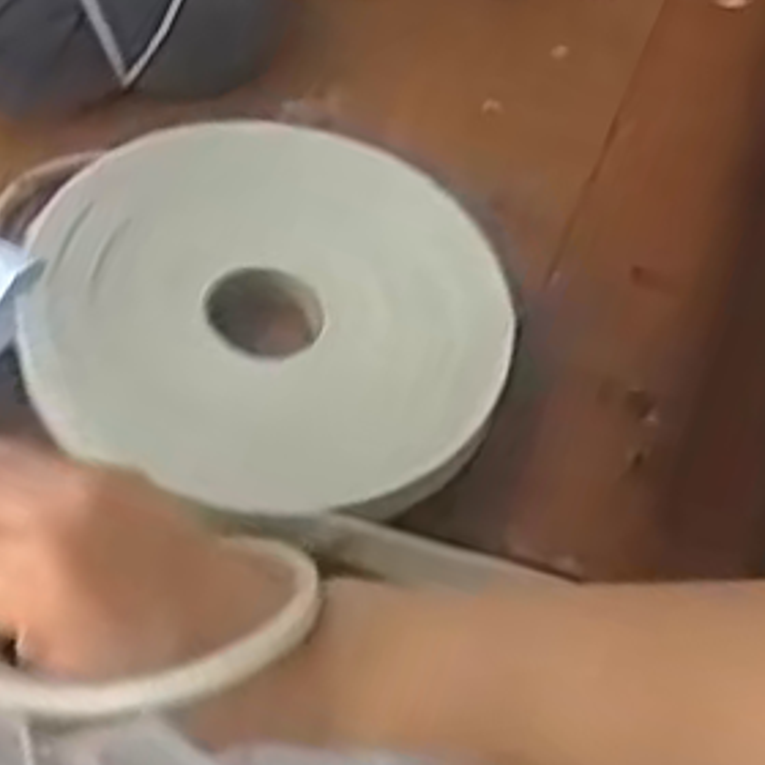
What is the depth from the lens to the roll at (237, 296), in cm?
58.5
